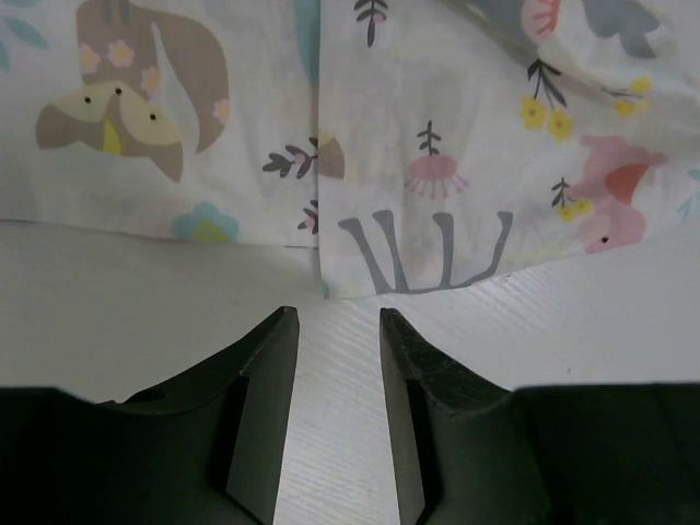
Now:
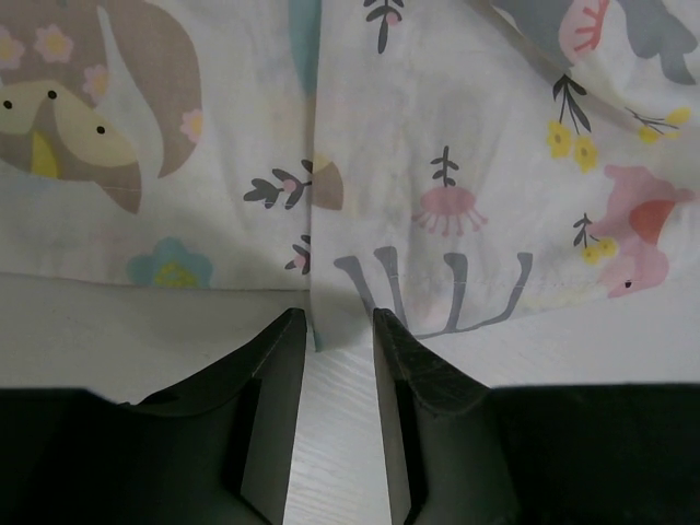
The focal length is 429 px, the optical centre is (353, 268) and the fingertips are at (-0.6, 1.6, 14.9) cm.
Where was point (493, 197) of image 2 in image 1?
[474, 163]
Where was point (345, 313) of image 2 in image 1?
[350, 267]
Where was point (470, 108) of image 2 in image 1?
[450, 89]
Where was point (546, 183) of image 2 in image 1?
[522, 151]
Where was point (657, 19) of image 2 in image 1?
[614, 3]
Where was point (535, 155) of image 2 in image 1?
[510, 127]
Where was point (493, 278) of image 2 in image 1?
[478, 235]
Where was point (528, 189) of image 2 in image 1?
[506, 156]
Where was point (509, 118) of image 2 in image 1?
[485, 96]
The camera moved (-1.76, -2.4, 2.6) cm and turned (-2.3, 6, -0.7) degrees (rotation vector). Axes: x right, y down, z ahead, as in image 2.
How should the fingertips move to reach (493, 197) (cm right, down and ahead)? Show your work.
In image 1: (474, 163)
Lens distortion: small
Without the rotation = (474, 163) rotated by (2.3, -6, 0.7) degrees = (429, 148)
Disparity in x = 429 - 493 = -64 px
Pixels from centre = 429 - 353 = 76 px
Depth = (focal length * move right - pixels from centre * move ahead) / disparity = (429 * (-1.76) - 76 * 2.6) / (-64) = (-755.04 - 197.6) / (-64) = -952.64 / (-64) = 14.9 cm
Right of the camera = (x - centre x) * depth / focal length = (493 - 353) * 14.9 / 429 = 4.9 cm
Down from the camera = (y - centre y) * depth / focal length = (197 - 268) * 14.9 / 429 = -2.5 cm
From the fingertips = (right, down, depth) - fingertips = (4.9, -2.5, 14.9) - (-0.6, 1.6, 14.9) = (5.5, -4.1, 0.0) cm
Would the fingertips close on that exact spot? no
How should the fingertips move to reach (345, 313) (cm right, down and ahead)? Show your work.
In image 1: (350, 267)
Lens distortion: small
Without the rotation = (350, 267) rotated by (2.3, -6, 0.7) degrees = (305, 249)
Disparity in y = 249 - 313 = -64 px
Pixels from centre = 249 - 268 = -19 px
Depth = (focal length * move down - pixels from centre * move ahead) / disparity = (429 * (-2.4) - (-19) * 2.6) / (-64) = (-1029.6 - (-49.4)) / (-64) = -980.2 / (-64) = 15.3 cm
Right of the camera = (x - centre x) * depth / focal length = (345 - 353) * 15.3 / 429 = -0.3 cm
Down from the camera = (y - centre y) * depth / focal length = (313 - 268) * 15.3 / 429 = 1.6 cm
From the fingertips = (right, down, depth) - fingertips = (-0.3, 1.6, 15.3) - (-0.6, 1.6, 14.9) = (0.3, 0.0, 0.4) cm
Would the fingertips close on that exact spot? yes
